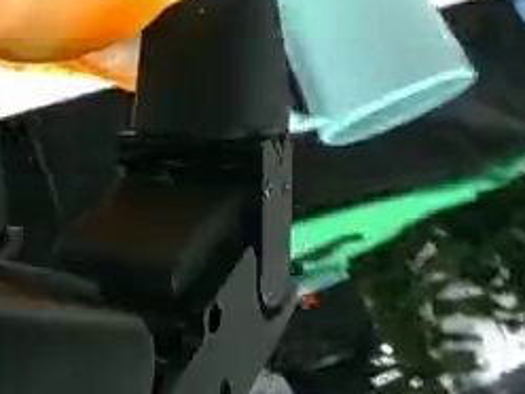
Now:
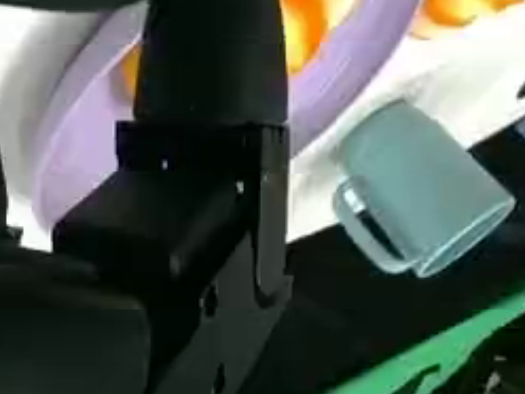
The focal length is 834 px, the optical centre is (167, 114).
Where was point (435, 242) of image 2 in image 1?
[356, 101]
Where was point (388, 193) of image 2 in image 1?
[312, 26]
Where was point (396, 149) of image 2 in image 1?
out of view
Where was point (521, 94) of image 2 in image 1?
out of view
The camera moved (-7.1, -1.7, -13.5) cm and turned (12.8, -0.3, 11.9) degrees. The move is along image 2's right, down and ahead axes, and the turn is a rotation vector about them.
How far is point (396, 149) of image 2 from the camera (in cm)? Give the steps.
Match in image 1: out of view, so can't triangulate
Depth ≈ 52.6 cm
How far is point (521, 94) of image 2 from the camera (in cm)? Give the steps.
Match in image 1: out of view, so can't triangulate
Depth ≈ 72.1 cm
